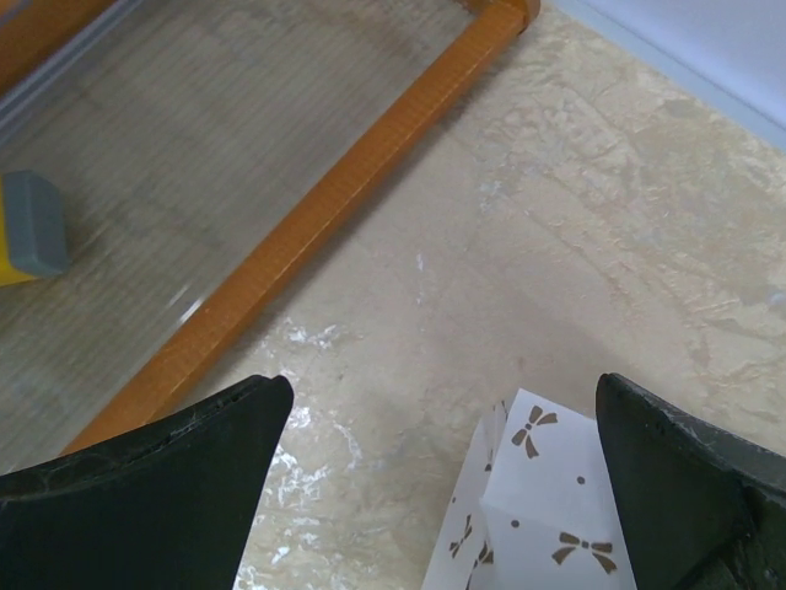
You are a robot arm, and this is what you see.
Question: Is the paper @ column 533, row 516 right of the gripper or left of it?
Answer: Easy: right.

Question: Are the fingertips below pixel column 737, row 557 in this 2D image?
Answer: No.

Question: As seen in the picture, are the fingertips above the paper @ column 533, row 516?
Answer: Yes.

